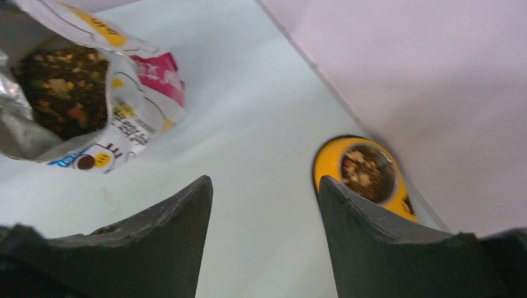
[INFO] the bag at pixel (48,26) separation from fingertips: 26.6 cm
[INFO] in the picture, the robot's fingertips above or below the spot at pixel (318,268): above
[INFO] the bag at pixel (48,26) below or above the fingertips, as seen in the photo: above
